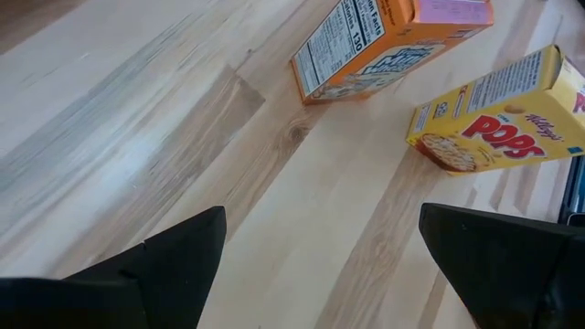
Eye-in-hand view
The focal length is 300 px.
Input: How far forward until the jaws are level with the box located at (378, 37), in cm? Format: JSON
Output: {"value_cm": 8.7}
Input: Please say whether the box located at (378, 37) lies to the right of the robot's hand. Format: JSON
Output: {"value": true}
